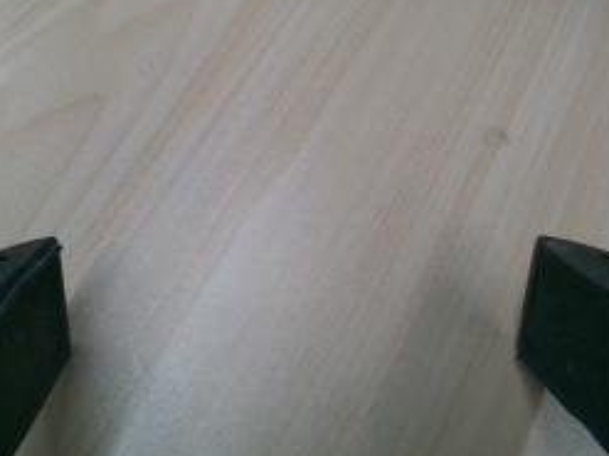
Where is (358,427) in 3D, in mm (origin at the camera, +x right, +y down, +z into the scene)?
(10, 37, 100)

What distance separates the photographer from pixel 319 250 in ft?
0.380

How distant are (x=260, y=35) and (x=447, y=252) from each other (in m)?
0.075

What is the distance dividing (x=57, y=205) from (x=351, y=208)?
0.065m

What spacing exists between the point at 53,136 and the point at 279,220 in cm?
5.8

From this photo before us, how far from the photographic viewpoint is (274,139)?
128 mm

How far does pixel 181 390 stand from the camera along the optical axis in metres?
0.099

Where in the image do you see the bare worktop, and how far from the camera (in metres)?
(250, 119), 0.130 metres

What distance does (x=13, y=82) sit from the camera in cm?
12.8

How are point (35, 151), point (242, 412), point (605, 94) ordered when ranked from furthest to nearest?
point (605, 94) → point (35, 151) → point (242, 412)

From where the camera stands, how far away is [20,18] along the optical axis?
13.8 centimetres

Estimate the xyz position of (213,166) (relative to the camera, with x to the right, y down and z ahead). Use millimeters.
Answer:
(-21, -14, 123)

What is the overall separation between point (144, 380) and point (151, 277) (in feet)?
0.070

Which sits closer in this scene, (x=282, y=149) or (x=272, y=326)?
(x=272, y=326)

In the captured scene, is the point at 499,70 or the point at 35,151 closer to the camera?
the point at 35,151

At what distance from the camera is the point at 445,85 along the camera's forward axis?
14.1cm

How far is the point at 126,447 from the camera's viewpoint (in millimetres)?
93

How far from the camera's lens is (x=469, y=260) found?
0.389ft
